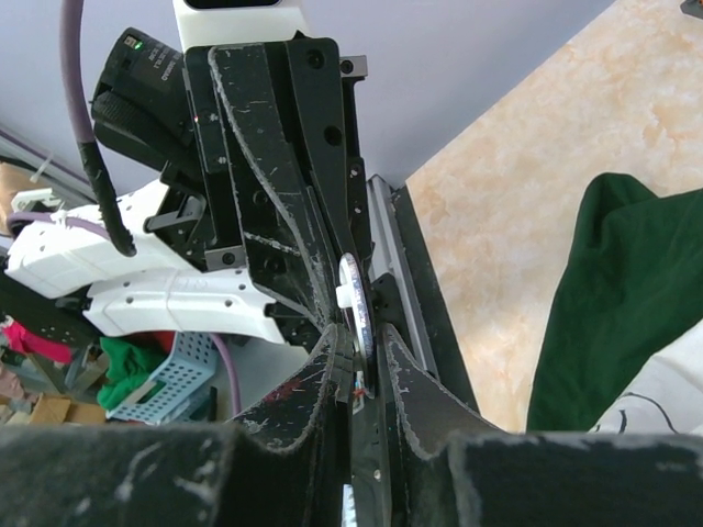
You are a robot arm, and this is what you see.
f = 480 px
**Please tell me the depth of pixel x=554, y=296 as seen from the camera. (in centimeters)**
40.9 cm.

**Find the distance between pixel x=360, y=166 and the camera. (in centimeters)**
22.3 cm.

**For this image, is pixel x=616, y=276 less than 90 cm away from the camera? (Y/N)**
Y.

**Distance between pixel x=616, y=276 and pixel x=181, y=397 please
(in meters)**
0.696 m.

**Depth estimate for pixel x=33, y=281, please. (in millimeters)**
426 mm.

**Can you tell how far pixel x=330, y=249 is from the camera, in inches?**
6.5 in.

